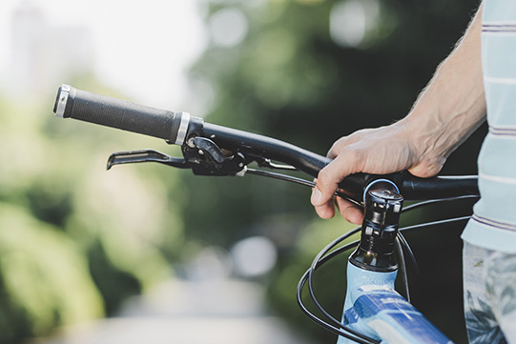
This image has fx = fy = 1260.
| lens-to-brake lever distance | 1.36 m |
